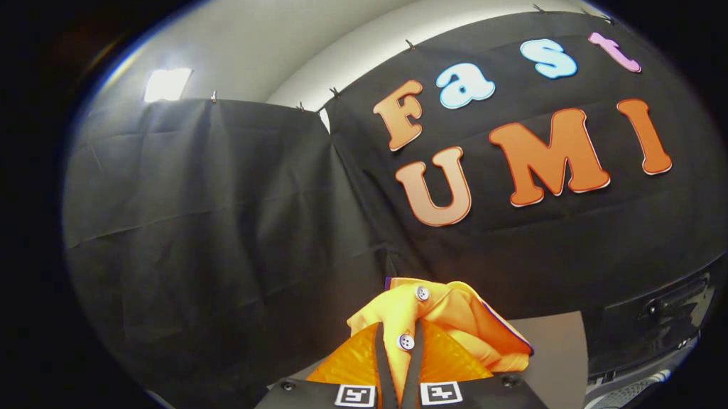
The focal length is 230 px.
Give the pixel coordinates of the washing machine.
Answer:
(655,333)

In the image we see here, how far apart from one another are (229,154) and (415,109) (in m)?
0.766

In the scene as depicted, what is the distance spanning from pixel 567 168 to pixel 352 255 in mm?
906

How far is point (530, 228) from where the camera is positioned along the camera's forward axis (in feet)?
2.048

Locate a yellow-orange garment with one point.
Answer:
(457, 315)

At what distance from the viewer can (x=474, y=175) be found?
74.1cm

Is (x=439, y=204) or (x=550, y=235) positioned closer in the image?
(x=550, y=235)

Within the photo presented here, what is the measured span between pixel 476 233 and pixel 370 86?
94.0 cm

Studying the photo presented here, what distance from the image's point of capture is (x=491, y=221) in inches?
28.46

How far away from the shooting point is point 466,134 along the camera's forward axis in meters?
0.737

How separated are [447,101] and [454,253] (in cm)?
71.3

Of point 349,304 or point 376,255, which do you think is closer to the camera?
point 349,304

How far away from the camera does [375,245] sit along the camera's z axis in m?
1.016

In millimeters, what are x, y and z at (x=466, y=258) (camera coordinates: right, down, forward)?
(409, 248, 828)

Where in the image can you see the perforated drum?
[613,400]

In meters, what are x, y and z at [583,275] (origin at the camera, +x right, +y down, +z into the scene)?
(0.753, 0.267, 0.473)

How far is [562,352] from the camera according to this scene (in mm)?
147

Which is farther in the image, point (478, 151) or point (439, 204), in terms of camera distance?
point (439, 204)

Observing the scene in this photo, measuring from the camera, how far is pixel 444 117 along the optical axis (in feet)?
2.577

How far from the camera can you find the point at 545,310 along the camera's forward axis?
59.1 cm
